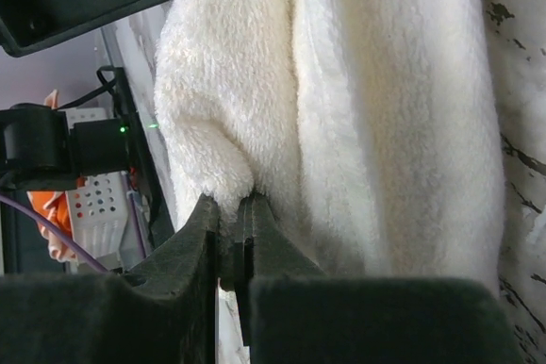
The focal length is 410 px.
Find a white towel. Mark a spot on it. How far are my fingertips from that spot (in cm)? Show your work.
Where the fingertips would meet: pixel (236, 198), depth ~ 14.9 cm
White towel: pixel (325, 107), depth ~ 10.7 cm
Forward = object depth - fingertip depth = 10.7 - 14.9 = -4.2 cm
Right of the fingertips ~ 2.5 cm
Down from the fingertips ~ -2.9 cm
Straight-line distance = sqrt(forward**2 + right**2 + down**2) = sqrt((-4.2)**2 + 2.5**2 + (-2.9)**2) = 5.7 cm
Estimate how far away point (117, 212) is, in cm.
62.2
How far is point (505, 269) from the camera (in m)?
0.090
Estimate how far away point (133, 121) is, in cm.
46.3
